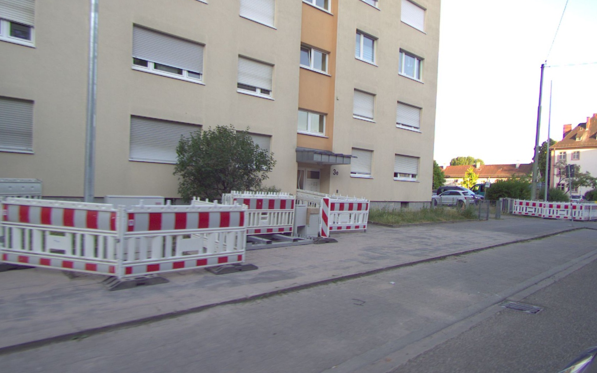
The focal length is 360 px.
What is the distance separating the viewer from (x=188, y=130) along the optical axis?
41.0 feet

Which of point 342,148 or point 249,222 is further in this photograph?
point 342,148

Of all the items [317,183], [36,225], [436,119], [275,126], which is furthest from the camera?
[436,119]

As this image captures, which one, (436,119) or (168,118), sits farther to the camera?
(436,119)

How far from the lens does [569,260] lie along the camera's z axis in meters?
9.21

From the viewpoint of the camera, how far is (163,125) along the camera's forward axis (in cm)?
1193

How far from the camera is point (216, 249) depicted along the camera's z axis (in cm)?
705

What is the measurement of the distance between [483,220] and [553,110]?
14.9 m

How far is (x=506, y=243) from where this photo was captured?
11.4 meters

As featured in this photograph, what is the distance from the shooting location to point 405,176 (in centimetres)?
2089

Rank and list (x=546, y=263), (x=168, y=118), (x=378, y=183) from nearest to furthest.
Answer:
(x=546, y=263) < (x=168, y=118) < (x=378, y=183)

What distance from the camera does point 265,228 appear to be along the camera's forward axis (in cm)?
935

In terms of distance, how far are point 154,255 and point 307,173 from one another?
11269mm

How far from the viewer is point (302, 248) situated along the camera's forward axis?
8.63m

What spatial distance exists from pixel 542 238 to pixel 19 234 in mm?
15617

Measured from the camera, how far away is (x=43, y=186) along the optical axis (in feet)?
31.6

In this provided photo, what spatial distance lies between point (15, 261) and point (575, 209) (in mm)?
29319

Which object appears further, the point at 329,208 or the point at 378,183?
the point at 378,183

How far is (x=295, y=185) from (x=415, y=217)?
18.5 feet

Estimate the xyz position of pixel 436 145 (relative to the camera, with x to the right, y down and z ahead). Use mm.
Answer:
(8278, -2333, 22558)

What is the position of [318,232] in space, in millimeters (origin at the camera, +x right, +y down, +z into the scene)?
(582, 1313, 10772)

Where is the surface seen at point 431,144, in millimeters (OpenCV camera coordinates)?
(7865, -2362, 22236)

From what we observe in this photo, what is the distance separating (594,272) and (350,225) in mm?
6043
